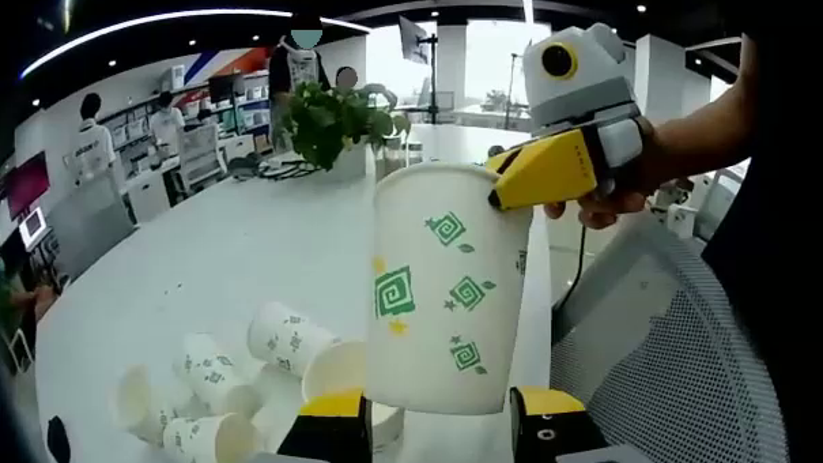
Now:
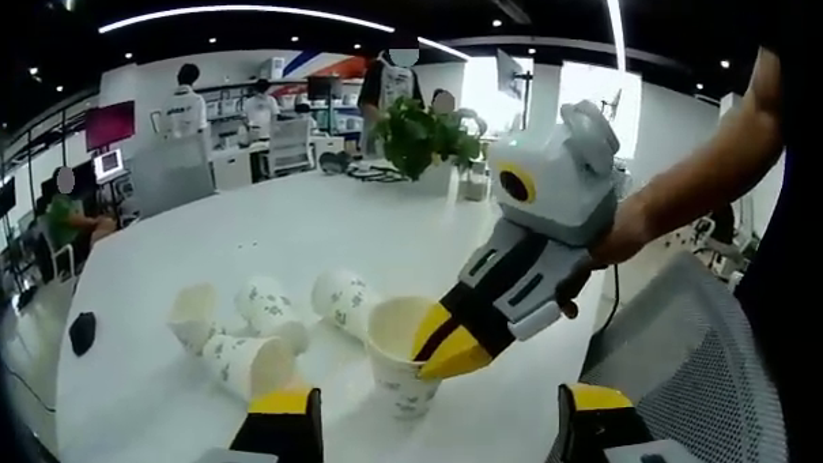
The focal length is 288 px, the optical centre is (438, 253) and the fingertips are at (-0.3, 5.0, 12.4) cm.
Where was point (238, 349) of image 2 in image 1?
[196, 438]
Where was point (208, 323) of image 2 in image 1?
[157, 414]
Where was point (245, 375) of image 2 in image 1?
out of view
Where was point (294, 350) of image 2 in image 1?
[249, 413]
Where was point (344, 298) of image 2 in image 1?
[282, 343]
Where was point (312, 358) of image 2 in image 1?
[269, 414]
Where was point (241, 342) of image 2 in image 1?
[196, 428]
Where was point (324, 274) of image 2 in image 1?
[255, 319]
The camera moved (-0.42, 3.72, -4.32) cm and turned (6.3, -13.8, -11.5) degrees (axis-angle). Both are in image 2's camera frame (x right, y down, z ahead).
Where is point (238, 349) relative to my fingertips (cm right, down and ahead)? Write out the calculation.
Match in image 1: (196, 438)
Lens distortion: too large to triangulate
Estimated depth ≈ 19.7 cm
Right of the camera ≈ -17.5 cm
Down from the camera ≈ 8.4 cm
Offset = (right, down, depth) - fingertips = (-17.5, 8.4, 19.7) - (-0.3, 5.0, 12.4) = (-17.2, 3.4, 7.3) cm
Between the fingers? no
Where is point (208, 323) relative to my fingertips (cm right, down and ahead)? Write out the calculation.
Match in image 1: (157, 414)
Lens distortion: too large to triangulate
Estimated depth ≈ 21.2 cm
Right of the camera ≈ -22.8 cm
Down from the camera ≈ 6.9 cm
Offset = (right, down, depth) - fingertips = (-22.8, 6.9, 21.2) - (-0.3, 5.0, 12.4) = (-22.5, 1.9, 8.8) cm
Between the fingers? no
